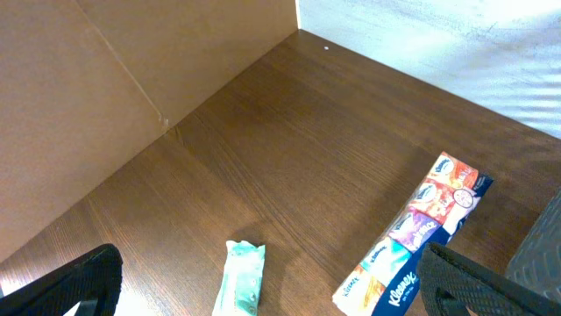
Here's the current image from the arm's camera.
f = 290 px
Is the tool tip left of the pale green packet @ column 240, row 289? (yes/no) no
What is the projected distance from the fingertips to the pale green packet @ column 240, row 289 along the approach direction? 19.4 centimeters
